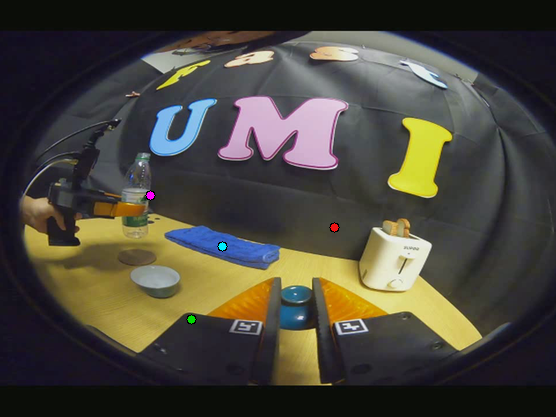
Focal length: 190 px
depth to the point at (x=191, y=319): 0.066 metres
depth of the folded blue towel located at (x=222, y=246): 0.506 metres
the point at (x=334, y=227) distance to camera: 0.529 metres
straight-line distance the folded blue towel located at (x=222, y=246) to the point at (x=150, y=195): 0.529 metres
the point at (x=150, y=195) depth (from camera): 0.722 metres
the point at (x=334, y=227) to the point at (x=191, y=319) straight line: 0.509 metres
